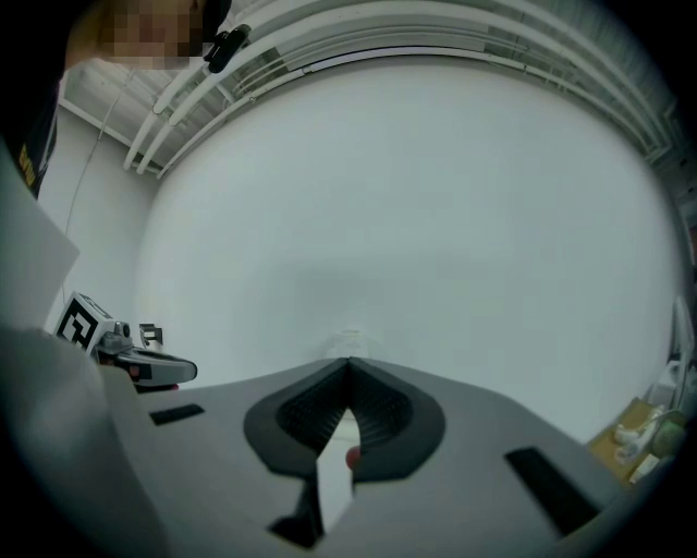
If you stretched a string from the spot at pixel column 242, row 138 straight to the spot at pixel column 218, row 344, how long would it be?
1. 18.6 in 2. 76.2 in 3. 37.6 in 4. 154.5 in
3
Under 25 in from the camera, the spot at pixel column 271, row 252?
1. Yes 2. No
1
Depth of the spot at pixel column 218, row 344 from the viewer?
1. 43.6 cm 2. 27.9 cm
1
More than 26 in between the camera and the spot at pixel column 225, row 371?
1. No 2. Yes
1
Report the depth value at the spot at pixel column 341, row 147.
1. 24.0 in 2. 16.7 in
2
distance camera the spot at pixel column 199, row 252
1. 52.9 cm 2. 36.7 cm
1
